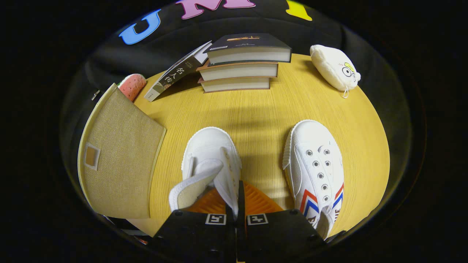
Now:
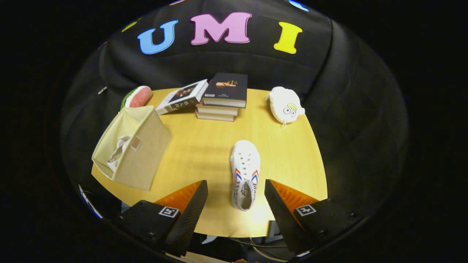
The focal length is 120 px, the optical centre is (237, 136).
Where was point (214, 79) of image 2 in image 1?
[222, 38]
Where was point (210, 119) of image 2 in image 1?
[226, 91]
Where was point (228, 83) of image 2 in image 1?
[246, 37]
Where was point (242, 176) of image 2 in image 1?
[320, 204]
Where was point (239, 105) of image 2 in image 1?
[276, 57]
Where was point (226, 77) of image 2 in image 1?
[240, 35]
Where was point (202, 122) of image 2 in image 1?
[213, 97]
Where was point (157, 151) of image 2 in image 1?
[138, 161]
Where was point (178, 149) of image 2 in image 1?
[176, 151]
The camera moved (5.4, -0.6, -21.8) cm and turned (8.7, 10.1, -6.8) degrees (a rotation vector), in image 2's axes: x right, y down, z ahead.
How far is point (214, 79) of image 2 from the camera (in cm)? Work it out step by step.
Same point in image 1: (222, 38)
Lens distortion: too large to triangulate
Estimated depth: about 51.1 cm
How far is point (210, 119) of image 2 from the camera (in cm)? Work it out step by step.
Same point in image 1: (226, 91)
Lens distortion: too large to triangulate
Estimated depth: about 50.1 cm
